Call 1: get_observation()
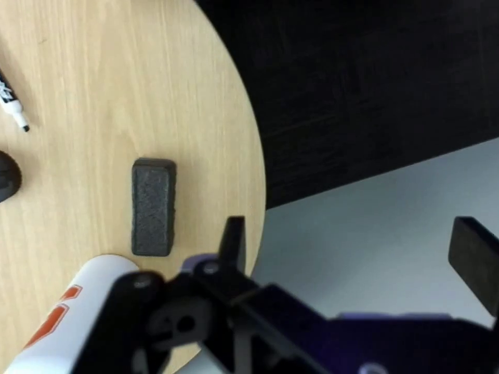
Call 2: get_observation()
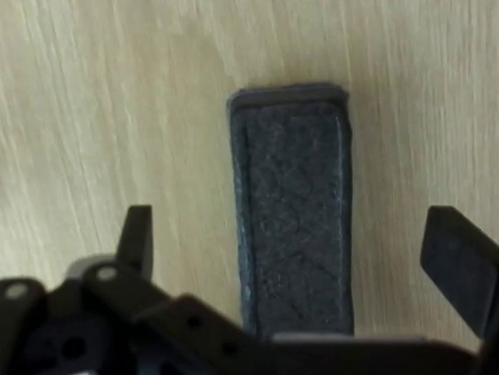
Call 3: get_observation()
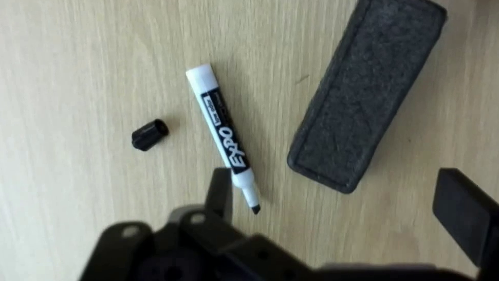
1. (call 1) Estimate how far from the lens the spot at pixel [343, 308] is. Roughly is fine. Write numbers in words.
seventy-one centimetres
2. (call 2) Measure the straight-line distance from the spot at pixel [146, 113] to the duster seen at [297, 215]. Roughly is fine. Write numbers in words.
eight centimetres
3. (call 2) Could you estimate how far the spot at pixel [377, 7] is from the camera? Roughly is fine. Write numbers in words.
twenty-one centimetres
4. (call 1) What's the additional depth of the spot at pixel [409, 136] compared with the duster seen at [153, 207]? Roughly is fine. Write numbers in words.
eighty-one centimetres
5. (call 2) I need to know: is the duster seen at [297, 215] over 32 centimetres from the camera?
no
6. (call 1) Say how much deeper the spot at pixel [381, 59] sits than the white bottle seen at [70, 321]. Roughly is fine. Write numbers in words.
eighty-two centimetres
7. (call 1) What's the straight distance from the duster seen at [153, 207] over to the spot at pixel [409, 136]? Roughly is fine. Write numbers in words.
one hundred seven centimetres
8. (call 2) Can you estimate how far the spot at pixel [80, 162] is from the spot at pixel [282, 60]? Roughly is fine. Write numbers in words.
eleven centimetres
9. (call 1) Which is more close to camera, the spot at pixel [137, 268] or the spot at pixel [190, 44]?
the spot at pixel [190, 44]
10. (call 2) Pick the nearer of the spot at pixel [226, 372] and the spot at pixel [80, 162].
the spot at pixel [226, 372]
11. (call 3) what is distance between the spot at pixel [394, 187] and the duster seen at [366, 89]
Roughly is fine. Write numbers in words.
nine centimetres
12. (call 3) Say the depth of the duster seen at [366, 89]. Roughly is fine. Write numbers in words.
twenty-one centimetres
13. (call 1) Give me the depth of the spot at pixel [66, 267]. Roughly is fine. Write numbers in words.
fifty-four centimetres
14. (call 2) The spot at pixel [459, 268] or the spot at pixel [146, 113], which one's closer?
the spot at pixel [459, 268]
